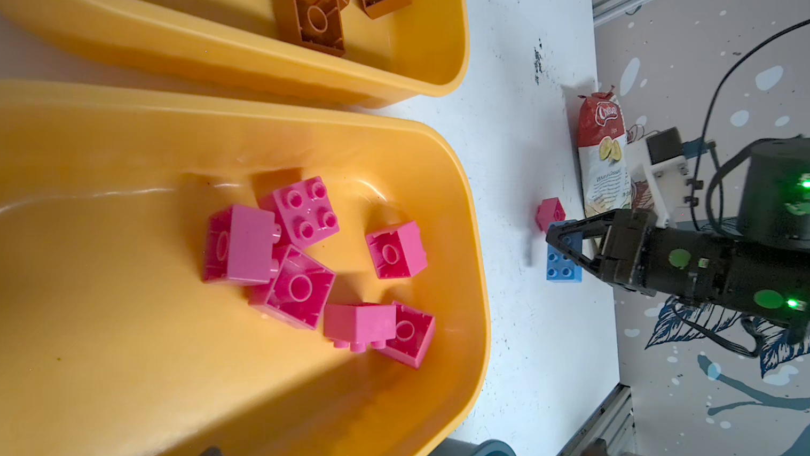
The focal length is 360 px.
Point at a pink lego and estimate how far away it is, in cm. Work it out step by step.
Pixel: (396, 247)
Edges: (390, 226), (404, 277)
Apparent size = √((404 − 390)² + (277 − 226)²) = 53 px
Actual size ≈ 3.3 cm
Distance from the camera = focal length × actual size / apparent size = 360 × 3.3 / 53 = 22.4 cm
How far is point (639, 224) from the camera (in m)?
0.323
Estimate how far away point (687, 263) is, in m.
0.305
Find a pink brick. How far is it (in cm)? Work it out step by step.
Pixel: (357, 325)
Edges: (360, 304), (360, 352)
Apparent size = 352 − 304 = 48 px
Actual size ≈ 2.6 cm
Distance from the camera = focal length × actual size / apparent size = 360 × 2.6 / 48 = 19.5 cm
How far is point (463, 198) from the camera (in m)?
0.232
